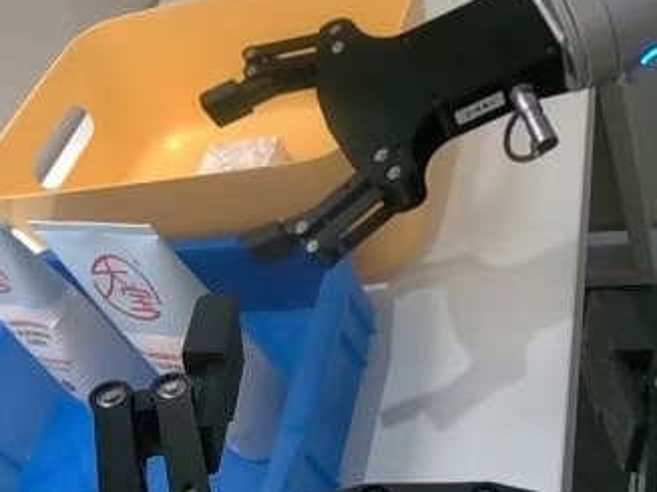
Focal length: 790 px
the surface at column 1, row 127 camera range (millimeters): 690
the surface at column 232, row 165 camera range (millimeters): 604
the surface at column 87, row 39 camera range (millimeters): 572
the surface at column 529, row 380 camera range (millimeters): 433
the surface at column 655, row 292 camera range (millimeters): 1229
